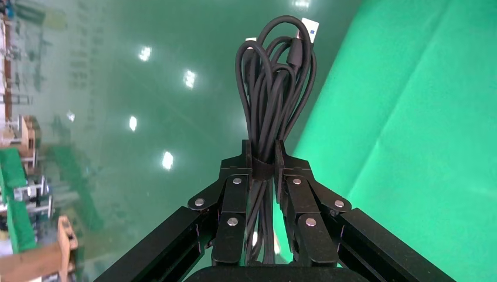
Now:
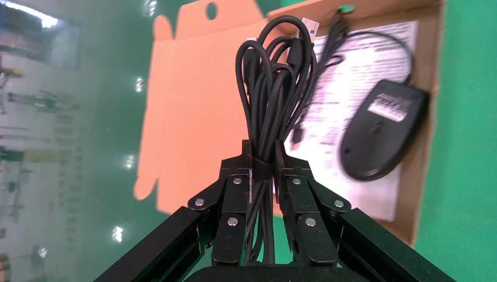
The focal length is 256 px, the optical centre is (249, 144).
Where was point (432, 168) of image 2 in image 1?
out of view
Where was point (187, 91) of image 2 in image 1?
out of view
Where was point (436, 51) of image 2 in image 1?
out of view
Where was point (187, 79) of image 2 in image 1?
out of view
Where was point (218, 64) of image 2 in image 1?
out of view
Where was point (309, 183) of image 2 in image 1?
on the gripper
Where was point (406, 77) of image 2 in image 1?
out of view
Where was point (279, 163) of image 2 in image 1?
on the gripper
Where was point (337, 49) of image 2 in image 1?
out of view
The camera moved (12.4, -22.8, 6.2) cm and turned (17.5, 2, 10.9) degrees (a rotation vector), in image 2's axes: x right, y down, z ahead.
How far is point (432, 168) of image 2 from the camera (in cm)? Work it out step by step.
In image 1: out of view, so can't triangulate
Depth ≈ 24.1 cm
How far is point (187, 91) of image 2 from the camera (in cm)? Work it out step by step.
In image 1: out of view, so can't triangulate
Depth ≈ 45.0 cm
